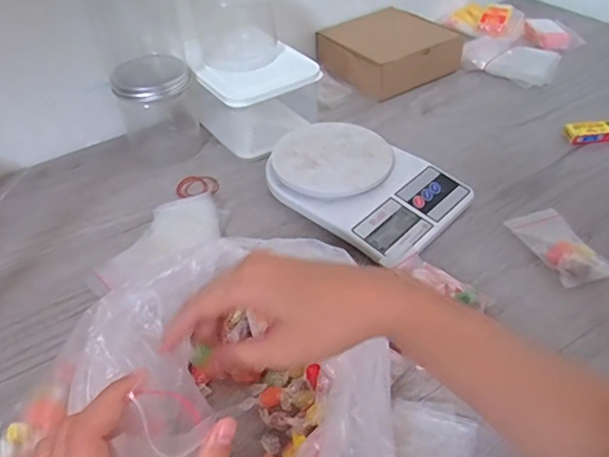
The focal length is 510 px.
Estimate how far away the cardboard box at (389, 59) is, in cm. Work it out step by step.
Opposite edges: (332, 74), (458, 32)
Actual size ~ 19.9 cm
Apparent size = sqrt((458 - 332)**2 + (74 - 32)**2) = 133 px
Distance from the camera = focal length * actual size / apparent size = 510 * 19.9 / 133 = 76.3 cm
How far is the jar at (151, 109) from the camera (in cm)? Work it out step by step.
Opposite edges: (142, 55), (178, 162)
Actual size ~ 13.5 cm
Apparent size = sqrt((178 - 142)**2 + (162 - 55)**2) = 113 px
Distance from the camera = focal length * actual size / apparent size = 510 * 13.5 / 113 = 60.9 cm
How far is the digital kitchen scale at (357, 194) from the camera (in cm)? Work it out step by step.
Opposite edges: (281, 139), (439, 235)
Actual size ~ 20.1 cm
Apparent size = sqrt((439 - 281)**2 + (235 - 139)**2) = 185 px
Distance from the camera = focal length * actual size / apparent size = 510 * 20.1 / 185 = 55.4 cm
